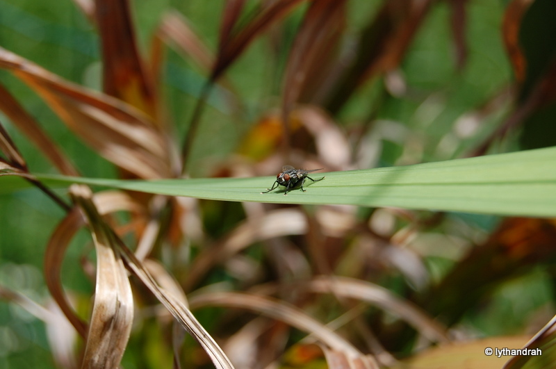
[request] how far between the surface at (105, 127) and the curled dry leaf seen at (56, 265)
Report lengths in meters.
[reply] Somewhere around 0.033 meters.
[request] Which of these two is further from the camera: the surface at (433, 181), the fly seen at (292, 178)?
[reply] Probably the fly seen at (292, 178).
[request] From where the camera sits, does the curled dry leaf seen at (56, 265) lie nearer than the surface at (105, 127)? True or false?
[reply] True
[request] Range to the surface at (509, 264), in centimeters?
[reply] It's roughly 14.9 centimeters from the lens.
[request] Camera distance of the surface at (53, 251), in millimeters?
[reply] 117 millimeters.
